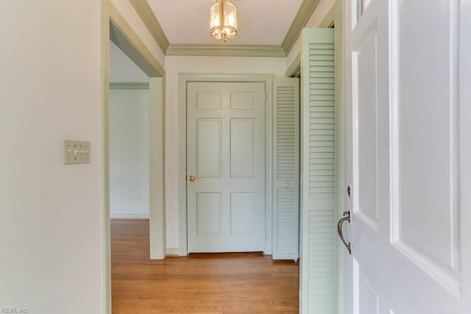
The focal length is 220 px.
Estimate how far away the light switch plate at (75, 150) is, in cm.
112.2
